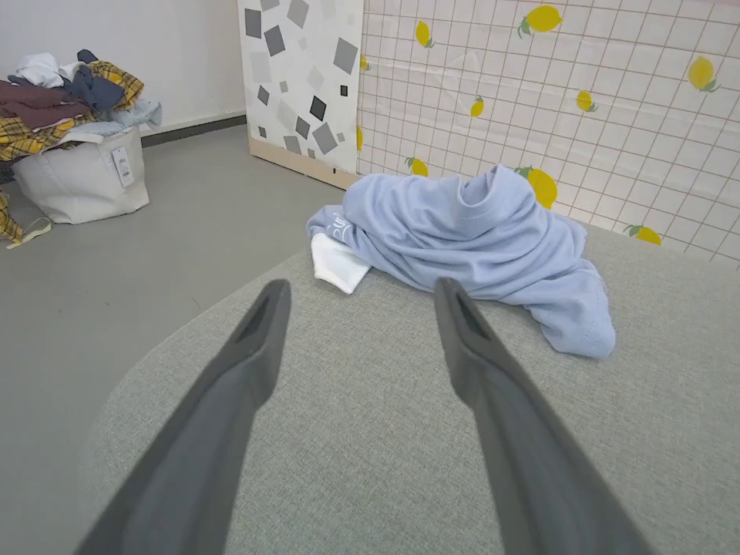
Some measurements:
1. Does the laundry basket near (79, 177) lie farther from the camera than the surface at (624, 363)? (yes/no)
yes
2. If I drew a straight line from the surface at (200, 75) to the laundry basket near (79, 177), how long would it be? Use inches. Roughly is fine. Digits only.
37
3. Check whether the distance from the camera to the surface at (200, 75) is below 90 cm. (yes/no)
no
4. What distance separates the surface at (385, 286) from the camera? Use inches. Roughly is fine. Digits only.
13
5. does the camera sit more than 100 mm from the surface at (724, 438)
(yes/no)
yes
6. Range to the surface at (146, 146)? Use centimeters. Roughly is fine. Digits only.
164
